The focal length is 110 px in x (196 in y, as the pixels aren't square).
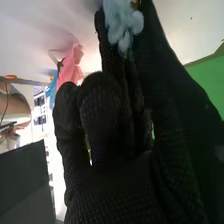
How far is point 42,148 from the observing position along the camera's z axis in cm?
73.9

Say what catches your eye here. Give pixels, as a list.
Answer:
- pink bloom (71, 65)
- pale-blue flower (124, 22)
